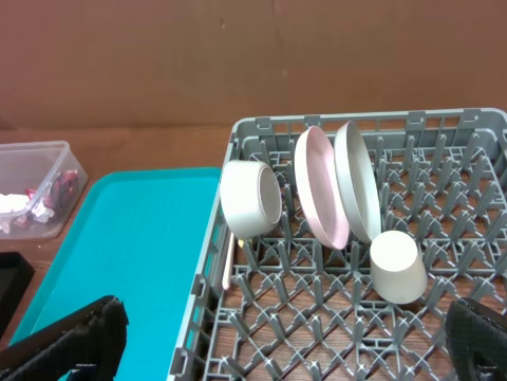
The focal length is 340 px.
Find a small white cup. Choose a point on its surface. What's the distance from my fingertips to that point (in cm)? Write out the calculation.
Where the fingertips would meet: pixel (284, 315), depth ≈ 9.5 cm
Small white cup: pixel (249, 185), depth ≈ 45.1 cm
Forward = object depth − fingertip depth = 45.1 − 9.5 = 35.6 cm
Right of the fingertips ≈ -4.6 cm
Down from the fingertips ≈ -3.9 cm
Total distance = √(forward² + right² + down²) = √(35.6² + (-4.6)² + (-3.9)²) = 36.1 cm
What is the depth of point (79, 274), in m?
0.601
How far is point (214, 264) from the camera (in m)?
0.507
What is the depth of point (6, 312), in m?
0.560
